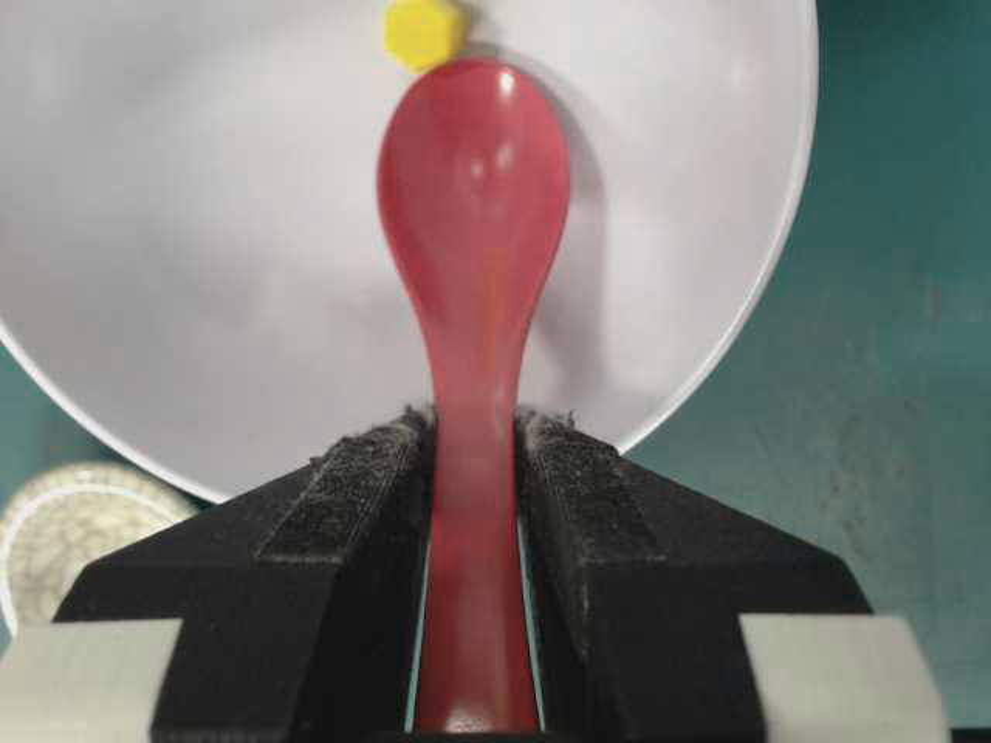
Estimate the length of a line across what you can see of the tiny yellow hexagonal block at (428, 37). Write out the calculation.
True size ~ 1.6 cm
Opposite edges: (383, 37), (466, 37)
Size in pixels = 466 - 383 = 83 px
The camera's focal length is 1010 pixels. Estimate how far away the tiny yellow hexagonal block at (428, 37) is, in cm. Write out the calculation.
Distance from the camera = focal length * true size / size in pixels = 1010 * 1.6 / 83 = 19.5 cm
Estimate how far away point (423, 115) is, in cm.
18.9
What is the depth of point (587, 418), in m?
0.17
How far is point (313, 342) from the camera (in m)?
0.20
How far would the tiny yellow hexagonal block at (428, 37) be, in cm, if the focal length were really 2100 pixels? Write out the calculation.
Distance from the camera = focal length * true size / size in pixels = 2100 * 1.6 / 83 = 40.5 cm
